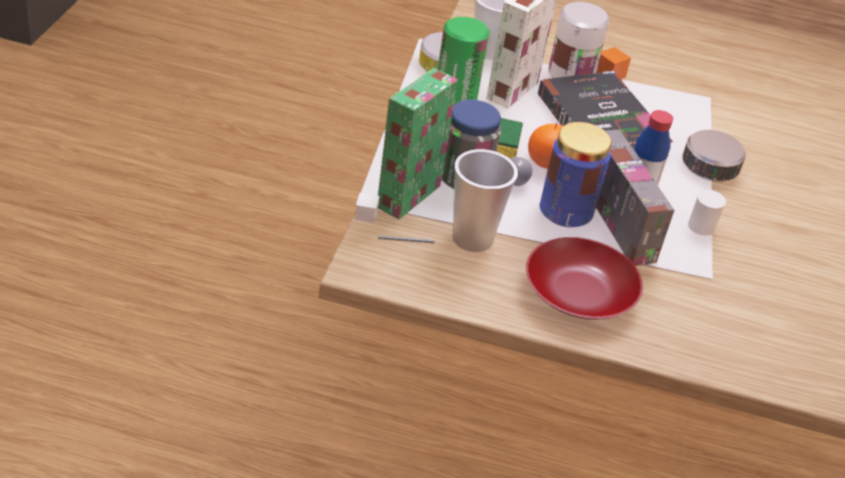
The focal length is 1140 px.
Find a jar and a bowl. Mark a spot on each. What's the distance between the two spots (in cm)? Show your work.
Jar: pixel (575, 174), depth ≈ 143.0 cm
Bowl: pixel (584, 278), depth ≈ 141.9 cm
Difference in the image plane ≈ 13.0 cm
Depth difference = 143.0 − 141.9 = 1.1 cm
Distance = √(difference in the image plane² + depth difference²) = √(13.0² + 1.1²) = 13.0 cm
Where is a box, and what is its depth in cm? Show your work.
Position in the image: (416, 142)
Edges: (402, 216), (426, 73)
Apparent size = √((426 − 402)² + (216 − 73)²) = 145 px
Actual size ≈ 18.6 cm
Distance = focal length × actual size / apparent size = 1140 × 18.6 / 145 = 146.2 cm
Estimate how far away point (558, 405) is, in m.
2.164
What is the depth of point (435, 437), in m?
2.071
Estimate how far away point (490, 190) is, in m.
1.355
